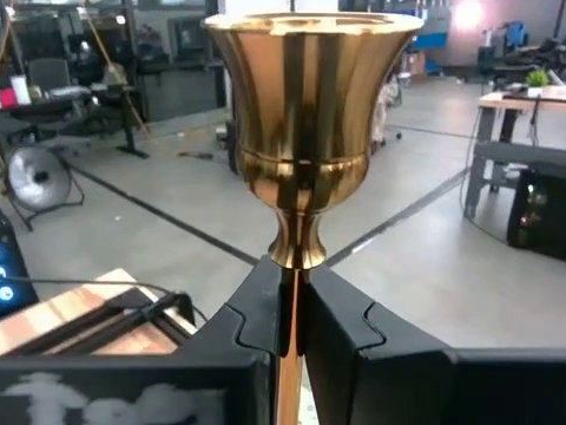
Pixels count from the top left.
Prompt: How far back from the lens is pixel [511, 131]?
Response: 275.1 cm.

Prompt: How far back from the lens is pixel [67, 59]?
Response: 428.3 cm.

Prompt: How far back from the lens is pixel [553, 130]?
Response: 400.7 cm.

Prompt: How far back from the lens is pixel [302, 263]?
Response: 9.6 cm.

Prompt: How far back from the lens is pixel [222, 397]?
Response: 3.4 cm.

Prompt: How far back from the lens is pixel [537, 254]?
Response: 232.4 cm.

